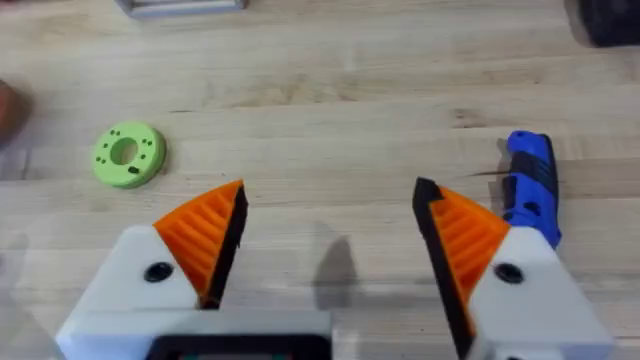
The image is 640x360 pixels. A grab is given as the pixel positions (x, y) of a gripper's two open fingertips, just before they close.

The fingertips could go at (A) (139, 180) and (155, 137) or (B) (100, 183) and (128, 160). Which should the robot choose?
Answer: B

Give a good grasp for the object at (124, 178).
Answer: [[105, 192], [130, 157]]

